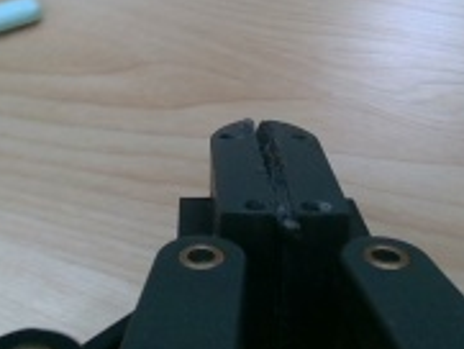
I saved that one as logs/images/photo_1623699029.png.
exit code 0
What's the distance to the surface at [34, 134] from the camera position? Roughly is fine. 181 mm.
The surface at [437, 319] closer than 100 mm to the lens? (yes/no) Yes.
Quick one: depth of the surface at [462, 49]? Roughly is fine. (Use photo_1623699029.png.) 219 mm.
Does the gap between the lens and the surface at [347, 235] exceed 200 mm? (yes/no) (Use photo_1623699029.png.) No.
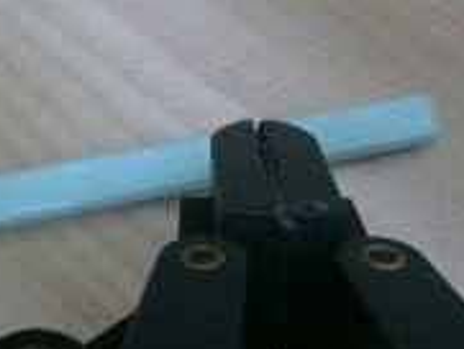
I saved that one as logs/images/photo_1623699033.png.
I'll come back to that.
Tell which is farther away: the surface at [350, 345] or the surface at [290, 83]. The surface at [290, 83].
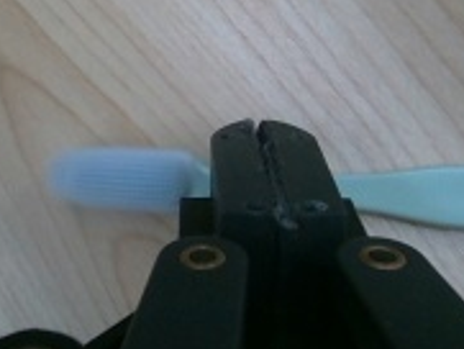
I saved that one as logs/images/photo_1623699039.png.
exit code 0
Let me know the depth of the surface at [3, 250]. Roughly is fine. 114 mm.
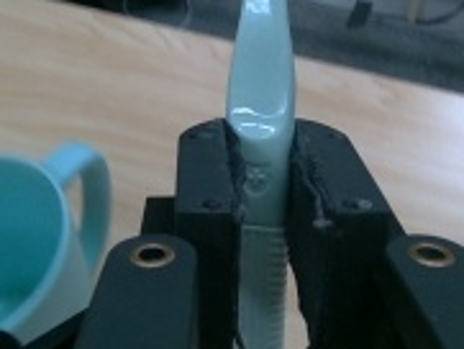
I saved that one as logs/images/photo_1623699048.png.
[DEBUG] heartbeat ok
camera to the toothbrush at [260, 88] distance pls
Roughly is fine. 96 mm.
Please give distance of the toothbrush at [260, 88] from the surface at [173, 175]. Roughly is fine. 253 mm.
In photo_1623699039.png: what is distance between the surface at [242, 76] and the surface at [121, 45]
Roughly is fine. 27 mm.
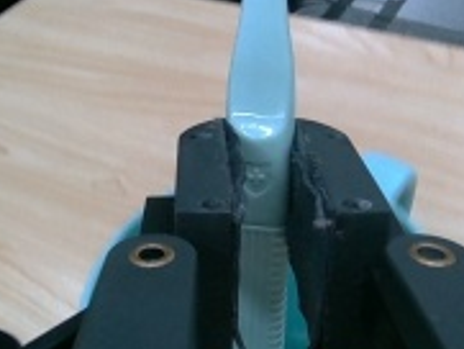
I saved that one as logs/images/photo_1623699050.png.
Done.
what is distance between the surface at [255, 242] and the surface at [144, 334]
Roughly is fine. 42 mm.
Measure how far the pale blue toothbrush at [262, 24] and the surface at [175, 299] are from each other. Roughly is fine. 54 mm.
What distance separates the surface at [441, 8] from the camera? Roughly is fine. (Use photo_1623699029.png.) 235 mm.
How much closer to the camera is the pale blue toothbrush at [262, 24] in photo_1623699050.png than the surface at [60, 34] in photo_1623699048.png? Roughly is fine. 346 mm.
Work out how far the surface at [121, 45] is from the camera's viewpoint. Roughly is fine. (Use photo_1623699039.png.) 119 mm.
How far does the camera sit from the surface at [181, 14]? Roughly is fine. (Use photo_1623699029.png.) 224 mm.
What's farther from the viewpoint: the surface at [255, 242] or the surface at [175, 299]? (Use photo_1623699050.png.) The surface at [255, 242].
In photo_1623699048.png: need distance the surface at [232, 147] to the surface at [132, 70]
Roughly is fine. 335 mm.
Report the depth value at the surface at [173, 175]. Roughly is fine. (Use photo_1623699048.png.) 345 mm.
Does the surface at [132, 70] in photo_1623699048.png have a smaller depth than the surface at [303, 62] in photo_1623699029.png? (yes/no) No.
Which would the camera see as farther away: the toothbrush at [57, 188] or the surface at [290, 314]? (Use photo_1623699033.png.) The toothbrush at [57, 188].
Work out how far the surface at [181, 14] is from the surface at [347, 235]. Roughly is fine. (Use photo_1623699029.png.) 167 mm.
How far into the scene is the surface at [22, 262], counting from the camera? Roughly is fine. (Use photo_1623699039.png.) 114 mm.
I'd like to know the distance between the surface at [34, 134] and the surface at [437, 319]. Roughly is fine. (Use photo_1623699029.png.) 150 mm.
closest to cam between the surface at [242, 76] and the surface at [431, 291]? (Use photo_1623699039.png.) The surface at [431, 291].
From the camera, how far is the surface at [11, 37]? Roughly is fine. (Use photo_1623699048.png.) 443 mm.
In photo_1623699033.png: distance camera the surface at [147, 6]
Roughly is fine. 142 mm.
